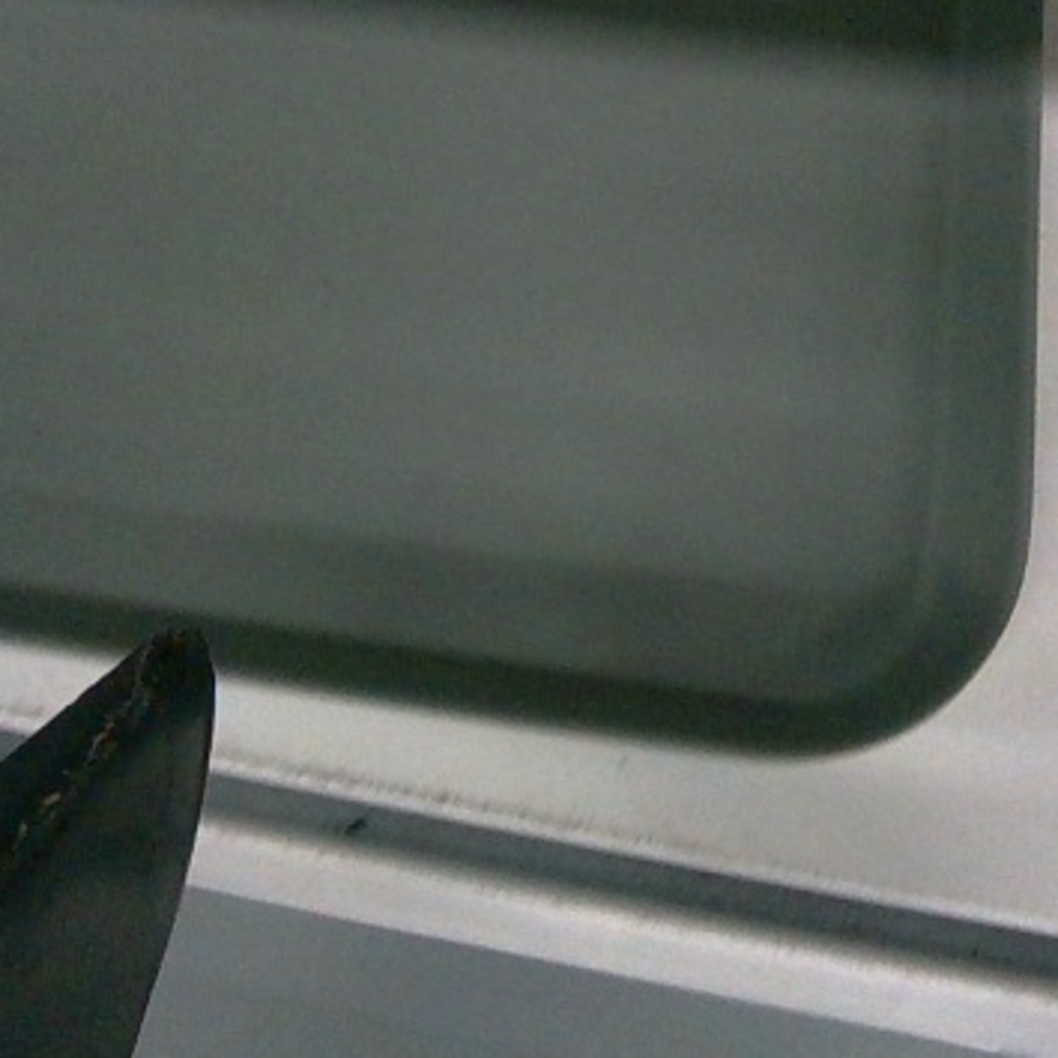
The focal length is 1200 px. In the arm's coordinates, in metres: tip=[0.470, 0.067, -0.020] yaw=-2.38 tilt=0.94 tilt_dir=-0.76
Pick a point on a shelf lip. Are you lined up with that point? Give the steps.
Shelf lip: at (497, 889)
Going straight down, the gripper lands at: (683, 757)
Gap right in the picture ≈ -0.025 m
Gap up in the picture ≈ -0.016 m
Picture right, in the arm's axes = (cos(yaw), sin(yaw)) = (cos(-2.38), sin(-2.38)) = (-0.724, -0.690)
Picture up, in the arm's axes = (-sin(yaw), cos(yaw)) = (0.690, -0.724)
Move = gap right × picture right + gap up × picture up = -0.025 × (-0.724, -0.690) + (-0.016) × (0.690, -0.724) = (0.007, 0.029) m
Goal = tip + move = (0.470, 0.067) + (0.007, 0.029) = (0.477, 0.096) m
Length of the move = √(0.007² + 0.029²) = 0.030 m
Lined up (within 0.02 m)? 0.030 ≥ 0.02, so no
